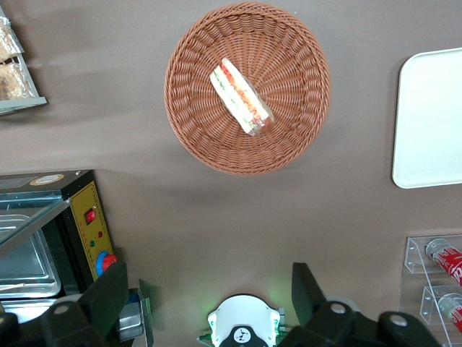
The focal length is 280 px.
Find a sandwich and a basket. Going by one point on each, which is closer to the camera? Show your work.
Sandwich: pixel (242, 97), depth ≈ 45.2 cm
Basket: pixel (189, 138), depth ≈ 53.4 cm
Comparison: 45.2 < 53.4
Closer to the camera: sandwich
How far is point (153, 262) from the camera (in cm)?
69.3
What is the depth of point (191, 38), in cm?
46.5
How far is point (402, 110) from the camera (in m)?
0.541
